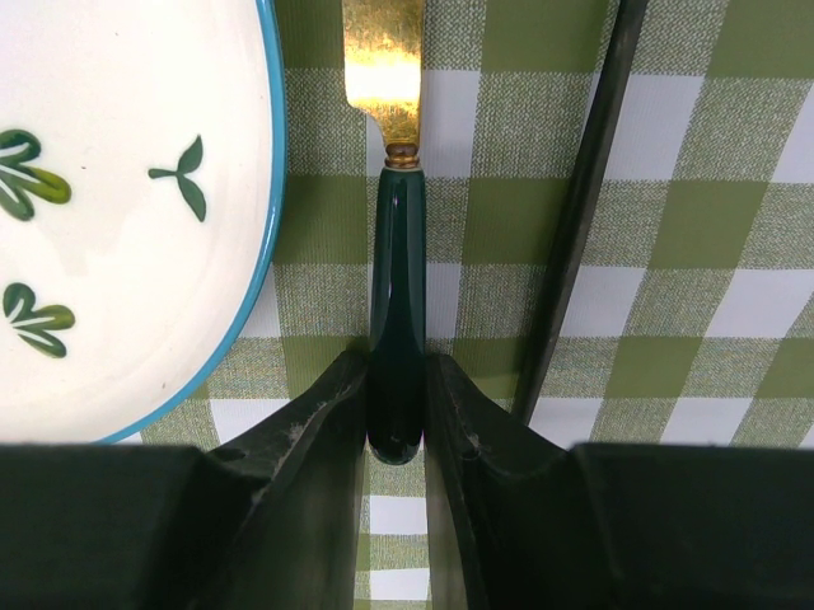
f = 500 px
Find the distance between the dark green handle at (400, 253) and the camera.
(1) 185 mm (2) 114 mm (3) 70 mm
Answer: (2)
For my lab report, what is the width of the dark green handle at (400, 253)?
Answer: 13 mm
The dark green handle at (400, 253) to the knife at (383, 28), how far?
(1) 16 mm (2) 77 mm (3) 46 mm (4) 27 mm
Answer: (3)
